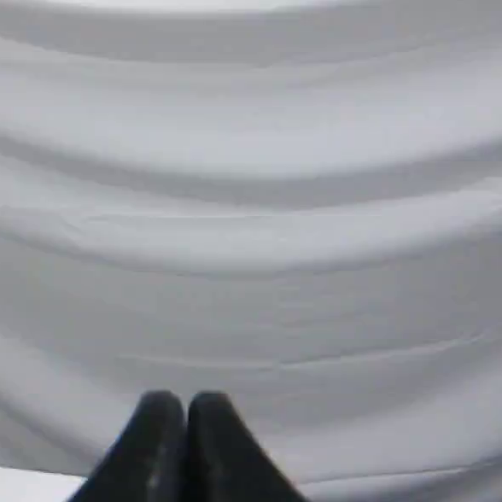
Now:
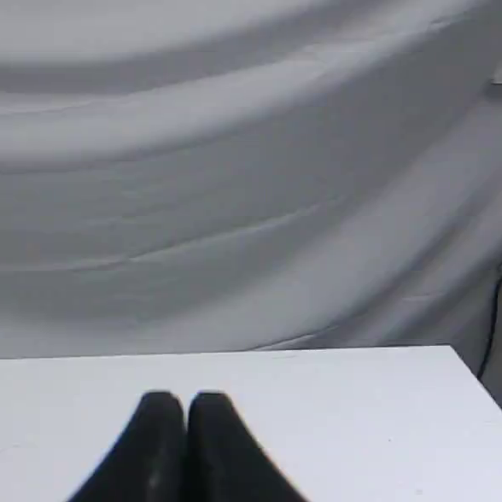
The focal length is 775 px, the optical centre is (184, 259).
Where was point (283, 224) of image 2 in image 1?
[444, 351]
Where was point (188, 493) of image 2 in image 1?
on the gripper
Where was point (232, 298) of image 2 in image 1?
[383, 417]
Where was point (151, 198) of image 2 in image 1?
[310, 310]
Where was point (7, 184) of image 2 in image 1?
[173, 283]
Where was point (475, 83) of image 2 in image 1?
out of view
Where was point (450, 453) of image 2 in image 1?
out of view
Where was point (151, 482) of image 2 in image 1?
on the gripper
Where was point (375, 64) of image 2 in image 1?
out of view
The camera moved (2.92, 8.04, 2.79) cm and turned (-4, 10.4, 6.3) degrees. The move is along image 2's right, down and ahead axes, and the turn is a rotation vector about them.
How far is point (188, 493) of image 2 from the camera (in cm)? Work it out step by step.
In image 1: it moves with the camera, so can't triangulate
Depth by eye ≈ 9.9 cm
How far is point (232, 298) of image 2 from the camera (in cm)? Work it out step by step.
In image 1: (383, 417)
Lens distortion: small
With the camera's turn undone = (383, 417) rotated by (4, -10.4, -6.3) degrees = (250, 343)
Parallax in y = 343 − 298 = 45 px
Pixels from centre = 343 − 259 = 84 px
Depth = (focal length × move down − pixels from centre × move ahead) / parallax = (775 × 8.04 − 84 × 2.79) / 45 = (6231 − 234.36) / 45 = 5996.64 / 45 = 133.3 cm
